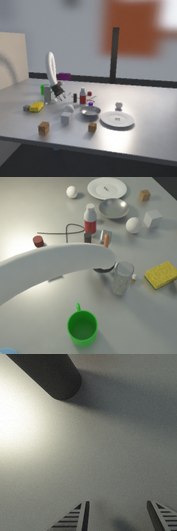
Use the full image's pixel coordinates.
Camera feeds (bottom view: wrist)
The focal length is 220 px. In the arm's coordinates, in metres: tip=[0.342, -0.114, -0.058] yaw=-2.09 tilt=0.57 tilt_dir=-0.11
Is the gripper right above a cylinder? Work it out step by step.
Cylinder: pixel (51, 373)
Going straight down, the gripper lands at: (120, 503)
Error right in the picture ≈ -0.035 m
Error up in the picture ≈ 0.077 m
Picture right, in the arm's axes = (cos(yaw), sin(yaw)) = (cos(-2.09), sin(-2.09)) = (-0.496, -0.868)
Picture up, in the arm's axes = (-sin(yaw), cos(yaw)) = (0.868, -0.496)
Move = error right × picture right + error up × picture up = -0.035 × (-0.496, -0.868) + 0.077 × (0.868, -0.496) = (0.084, -0.008) m
Target = tip + move = (0.342, -0.114) + (0.084, -0.008) = (0.426, -0.122) m
Distance to move = √(0.084² + (-0.008)²) = 0.084 m
Lined up (within 0.02 m)? 0.084 ≥ 0.02, so no
